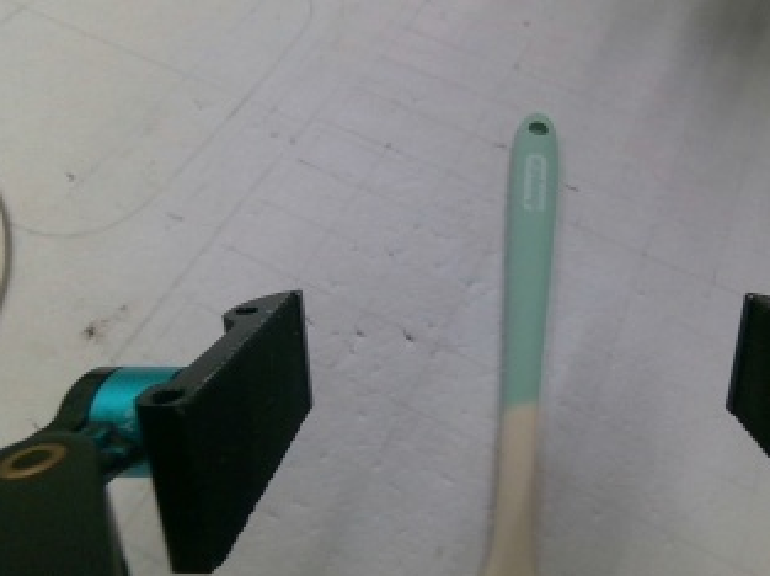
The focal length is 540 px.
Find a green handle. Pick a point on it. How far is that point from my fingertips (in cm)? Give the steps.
Where the fingertips would meet: pixel (513, 330), depth ≈ 11.4 cm
Green handle: pixel (535, 153), depth ≈ 19.2 cm
Ahead = object depth - fingertip depth = 19.2 - 11.4 = 7.8 cm
Right of the fingertips ≈ 1.5 cm
Down from the fingertips ≈ -5.8 cm
Distance = √(ahead² + right² + down²) = √(7.8² + 1.5² + (-5.8)²) = 9.8 cm
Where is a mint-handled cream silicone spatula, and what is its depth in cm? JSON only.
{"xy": [535, 225], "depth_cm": 17.8}
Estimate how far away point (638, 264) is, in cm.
17.5
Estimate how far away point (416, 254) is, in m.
0.17
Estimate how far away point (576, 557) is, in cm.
13.5
